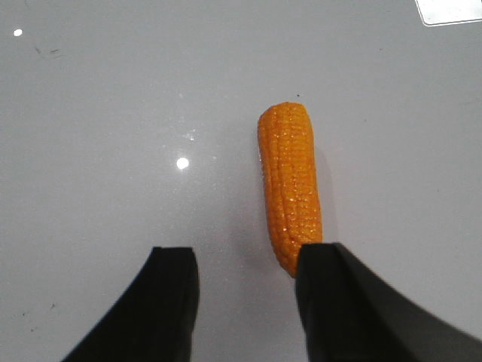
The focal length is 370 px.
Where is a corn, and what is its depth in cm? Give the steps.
Location: (285, 131)
Endpoints: (264, 192), (316, 186)
Span in the image = sqrt((316 - 264)**2 + (192 - 186)**2) = 52 px
True span ~ 3.8 cm
Distance from the camera = focal length * true span / span in the image = 370 * 3.8 / 52 = 27.0 cm
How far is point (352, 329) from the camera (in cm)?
8.1
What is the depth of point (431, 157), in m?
0.30
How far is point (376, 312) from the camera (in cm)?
8.0
